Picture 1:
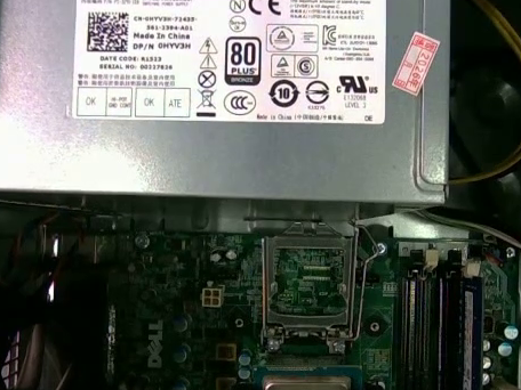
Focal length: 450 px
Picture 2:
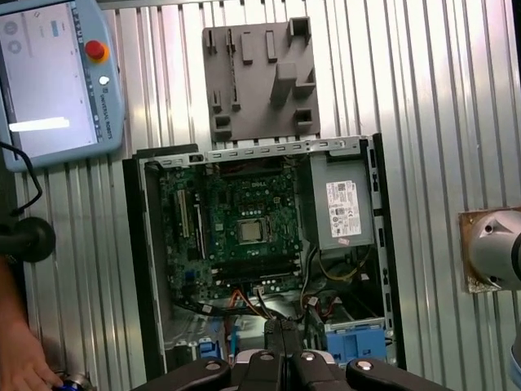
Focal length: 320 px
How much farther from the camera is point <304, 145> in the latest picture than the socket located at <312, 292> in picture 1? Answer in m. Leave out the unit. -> 0.198
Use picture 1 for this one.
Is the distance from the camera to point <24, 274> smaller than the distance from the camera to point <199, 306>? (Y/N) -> Y.
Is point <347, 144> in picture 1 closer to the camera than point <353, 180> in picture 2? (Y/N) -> Y.
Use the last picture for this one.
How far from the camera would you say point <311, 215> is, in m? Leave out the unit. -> 0.498
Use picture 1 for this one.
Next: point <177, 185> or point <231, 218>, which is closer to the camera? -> point <177, 185>
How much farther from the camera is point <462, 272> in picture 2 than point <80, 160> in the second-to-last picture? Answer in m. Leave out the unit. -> 0.512
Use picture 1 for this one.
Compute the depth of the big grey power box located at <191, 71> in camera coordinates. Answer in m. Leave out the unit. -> 0.115
